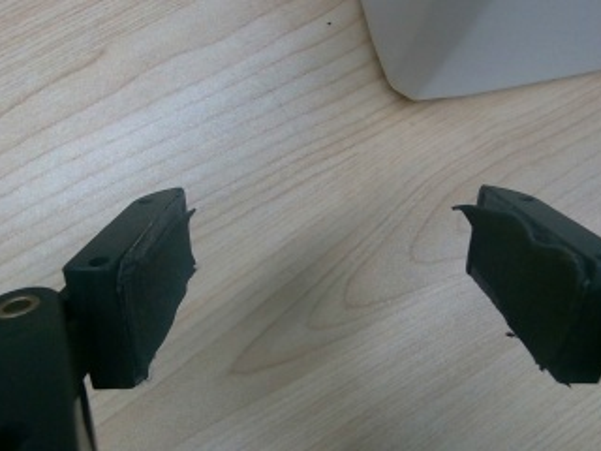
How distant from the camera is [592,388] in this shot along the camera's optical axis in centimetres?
15.1

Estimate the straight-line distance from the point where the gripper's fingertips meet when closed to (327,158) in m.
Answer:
0.053

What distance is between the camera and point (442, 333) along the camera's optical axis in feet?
0.493

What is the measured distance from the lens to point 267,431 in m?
0.143

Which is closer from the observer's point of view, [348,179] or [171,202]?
[171,202]

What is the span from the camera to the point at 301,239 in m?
0.151

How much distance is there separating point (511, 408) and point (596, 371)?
3.36 inches

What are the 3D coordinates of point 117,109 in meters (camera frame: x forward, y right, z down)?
(0.154, -0.069, -0.044)

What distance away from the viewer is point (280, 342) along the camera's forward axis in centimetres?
14.7

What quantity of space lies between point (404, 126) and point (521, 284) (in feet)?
0.292

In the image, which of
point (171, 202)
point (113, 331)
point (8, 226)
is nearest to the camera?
point (113, 331)

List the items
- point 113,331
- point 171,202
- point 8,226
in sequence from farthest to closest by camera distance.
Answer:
point 8,226 → point 171,202 → point 113,331

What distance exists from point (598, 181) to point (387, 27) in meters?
0.105

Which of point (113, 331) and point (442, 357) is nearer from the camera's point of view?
point (113, 331)

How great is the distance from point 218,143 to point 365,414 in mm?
113

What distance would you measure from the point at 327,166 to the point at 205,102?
53 millimetres

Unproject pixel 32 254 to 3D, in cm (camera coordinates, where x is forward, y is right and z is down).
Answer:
(14.5, -9.5, 1.0)

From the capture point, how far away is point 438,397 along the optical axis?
0.483ft

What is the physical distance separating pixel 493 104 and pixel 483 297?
0.253ft

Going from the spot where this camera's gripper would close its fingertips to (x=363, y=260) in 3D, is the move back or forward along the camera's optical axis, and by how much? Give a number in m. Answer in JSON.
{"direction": "forward", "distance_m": 0.044}

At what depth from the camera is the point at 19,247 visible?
5.73 inches

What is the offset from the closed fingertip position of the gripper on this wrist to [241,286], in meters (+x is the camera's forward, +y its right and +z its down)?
(0.041, -0.027, 0.027)

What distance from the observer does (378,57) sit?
0.162 meters

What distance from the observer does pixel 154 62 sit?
0.157 meters

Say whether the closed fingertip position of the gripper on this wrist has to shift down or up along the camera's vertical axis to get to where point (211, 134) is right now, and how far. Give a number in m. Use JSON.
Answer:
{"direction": "up", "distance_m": 0.030}

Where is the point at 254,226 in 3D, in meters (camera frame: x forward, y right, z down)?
(0.151, -0.017, 0.000)

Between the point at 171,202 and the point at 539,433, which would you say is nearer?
the point at 171,202
